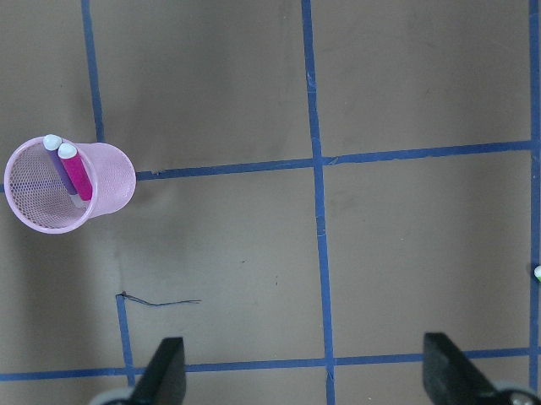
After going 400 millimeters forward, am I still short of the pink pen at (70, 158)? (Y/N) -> N
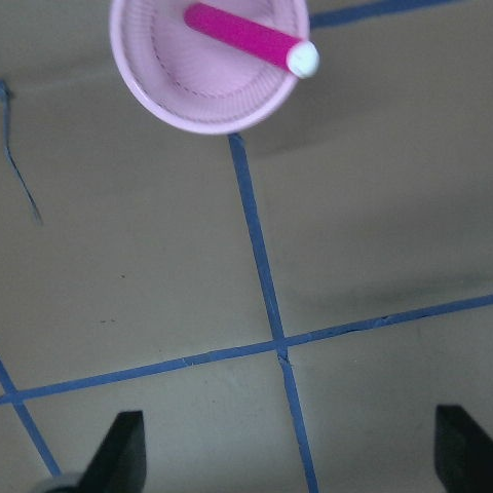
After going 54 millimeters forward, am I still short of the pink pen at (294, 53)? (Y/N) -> Y
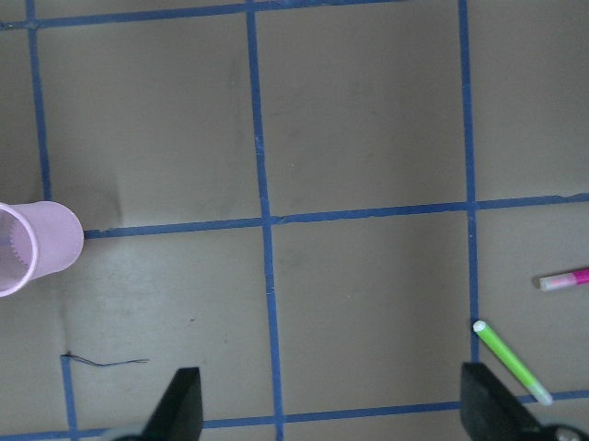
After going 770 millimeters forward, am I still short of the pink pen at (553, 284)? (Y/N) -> N
